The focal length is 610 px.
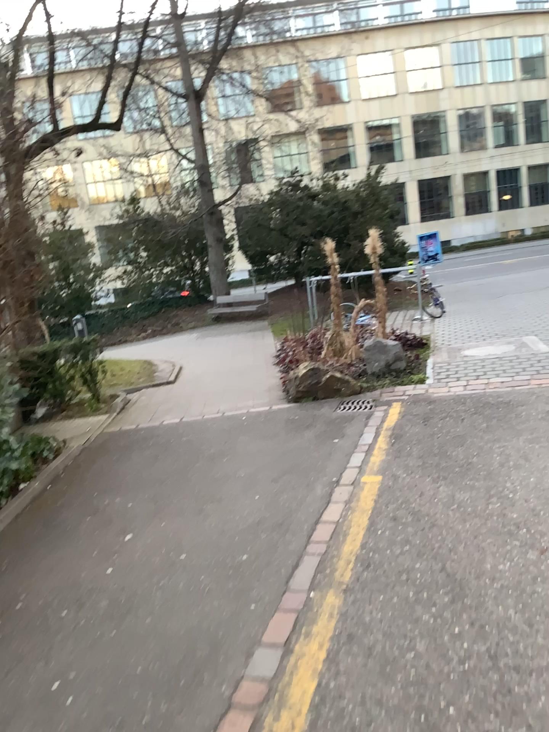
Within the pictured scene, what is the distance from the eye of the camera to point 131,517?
401cm

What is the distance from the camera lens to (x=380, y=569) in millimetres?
2938

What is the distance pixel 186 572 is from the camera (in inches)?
125

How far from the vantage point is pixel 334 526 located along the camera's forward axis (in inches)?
138

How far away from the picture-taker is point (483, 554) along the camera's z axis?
114 inches

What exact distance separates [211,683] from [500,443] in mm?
2927

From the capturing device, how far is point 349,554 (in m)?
3.13

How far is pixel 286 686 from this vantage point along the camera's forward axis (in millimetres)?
2225

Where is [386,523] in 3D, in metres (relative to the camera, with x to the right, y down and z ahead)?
(0.64, 0.94, 3.44)

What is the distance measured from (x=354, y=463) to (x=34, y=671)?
262cm

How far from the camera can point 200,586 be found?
3.01 m

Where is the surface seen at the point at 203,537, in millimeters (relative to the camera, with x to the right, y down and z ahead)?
(-412, 1056, 3562)

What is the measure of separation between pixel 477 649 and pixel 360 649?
0.44 m

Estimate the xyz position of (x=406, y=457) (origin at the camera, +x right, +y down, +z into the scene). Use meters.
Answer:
(0.98, 0.73, 4.46)

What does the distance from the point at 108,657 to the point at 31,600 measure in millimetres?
779

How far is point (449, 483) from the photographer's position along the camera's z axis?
3.86 metres
